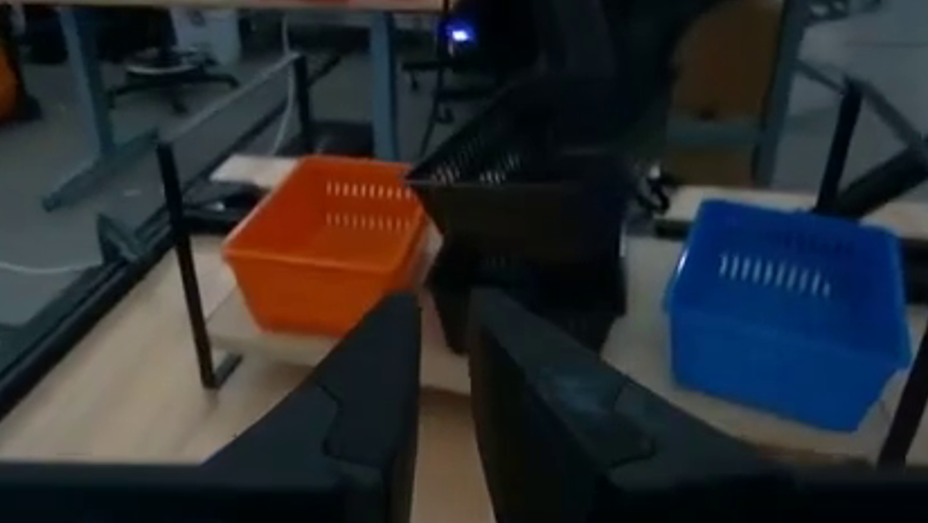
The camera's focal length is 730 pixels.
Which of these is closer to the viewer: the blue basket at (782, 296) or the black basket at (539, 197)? The black basket
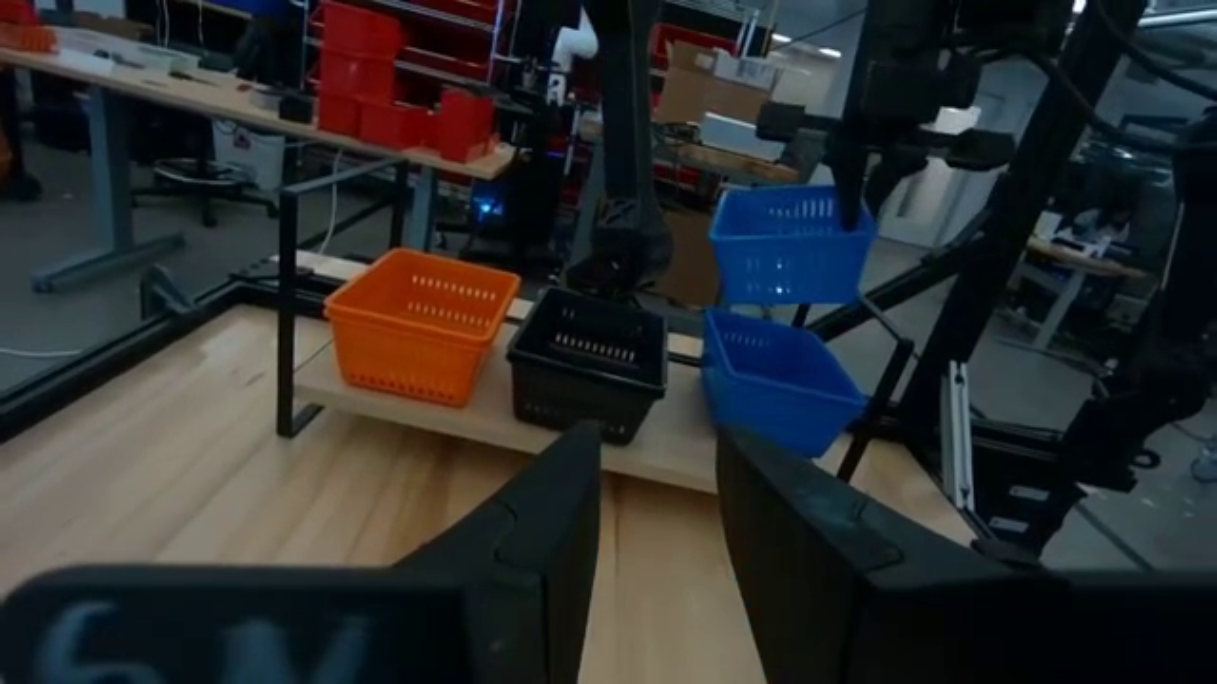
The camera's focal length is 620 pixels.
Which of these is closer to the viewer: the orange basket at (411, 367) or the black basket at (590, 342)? The orange basket
